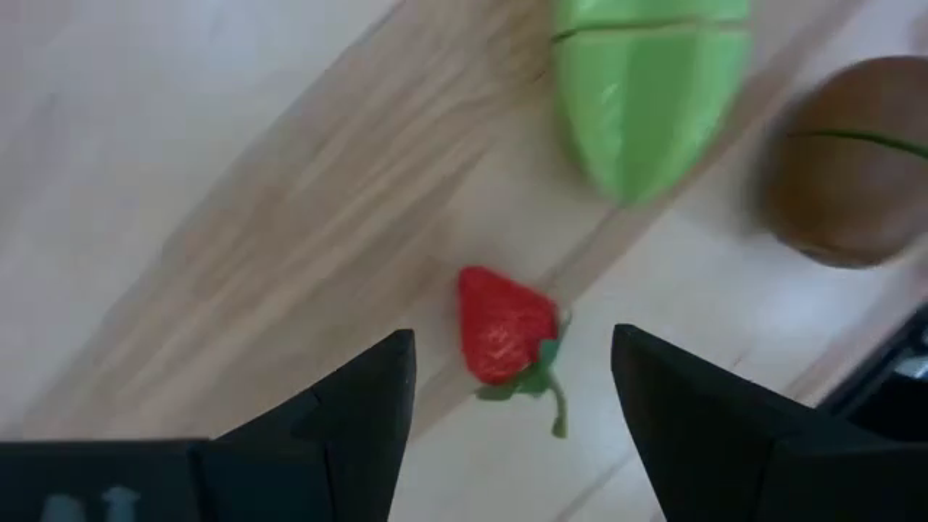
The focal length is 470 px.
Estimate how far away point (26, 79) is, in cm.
10.9
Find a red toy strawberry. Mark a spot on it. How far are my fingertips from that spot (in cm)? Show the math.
Where the fingertips would meet: pixel (512, 348), depth ≈ 11.0 cm
Red toy strawberry: pixel (511, 328), depth ≈ 12.6 cm
Ahead = object depth - fingertip depth = 12.6 - 11.0 = 1.6 cm
Right of the fingertips ≈ 0.1 cm
Down from the fingertips ≈ -0.2 cm
Distance = √(ahead² + right² + down²) = √(1.6² + 0.1² + (-0.2)²) = 1.6 cm
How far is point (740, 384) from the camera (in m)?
0.07
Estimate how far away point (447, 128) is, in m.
0.14
